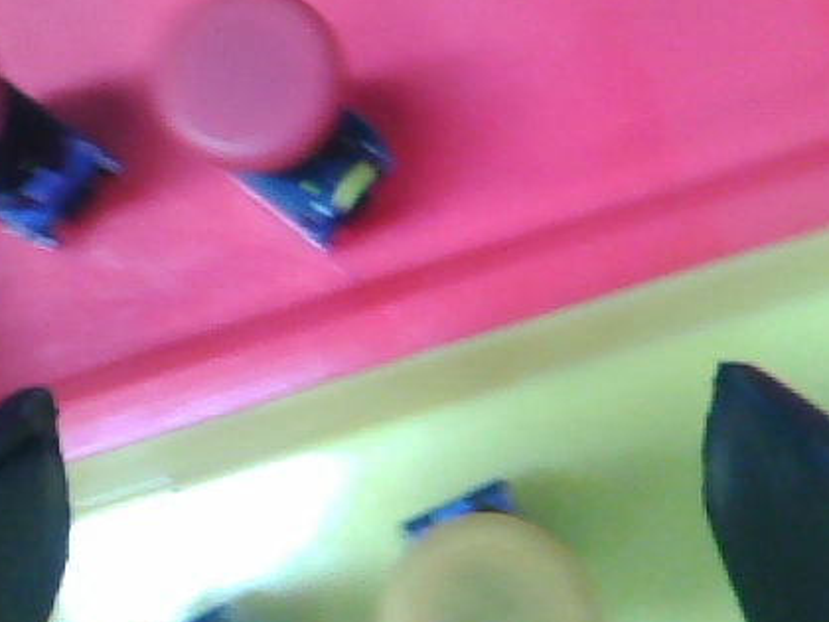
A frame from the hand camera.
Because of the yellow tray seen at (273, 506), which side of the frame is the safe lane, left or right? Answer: right
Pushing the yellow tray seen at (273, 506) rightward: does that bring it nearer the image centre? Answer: yes
